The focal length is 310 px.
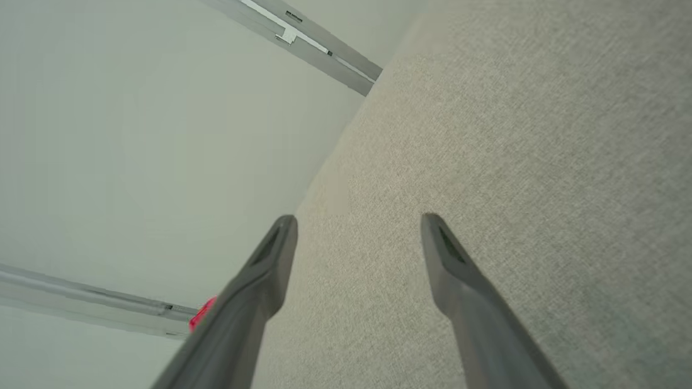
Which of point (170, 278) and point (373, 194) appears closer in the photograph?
point (373, 194)

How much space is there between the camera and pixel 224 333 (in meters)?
0.066

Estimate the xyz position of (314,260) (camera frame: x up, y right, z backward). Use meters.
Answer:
(-0.077, -0.036, -0.356)

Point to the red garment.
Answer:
(201, 313)

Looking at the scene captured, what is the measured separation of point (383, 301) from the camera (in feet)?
0.740

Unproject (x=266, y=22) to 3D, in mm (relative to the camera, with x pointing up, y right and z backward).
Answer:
(358, -165, -647)

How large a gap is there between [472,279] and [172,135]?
838mm

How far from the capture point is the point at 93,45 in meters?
0.628

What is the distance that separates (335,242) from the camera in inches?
12.80

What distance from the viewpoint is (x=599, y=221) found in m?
0.131

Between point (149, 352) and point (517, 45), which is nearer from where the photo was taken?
point (517, 45)

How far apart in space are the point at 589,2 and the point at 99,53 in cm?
82.8

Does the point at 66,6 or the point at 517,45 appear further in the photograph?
the point at 66,6

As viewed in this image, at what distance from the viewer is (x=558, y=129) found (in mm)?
159

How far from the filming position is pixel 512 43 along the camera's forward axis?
0.682 feet

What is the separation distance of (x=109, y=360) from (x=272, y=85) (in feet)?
3.205

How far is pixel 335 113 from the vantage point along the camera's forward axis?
2.536 ft

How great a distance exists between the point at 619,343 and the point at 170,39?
805 mm
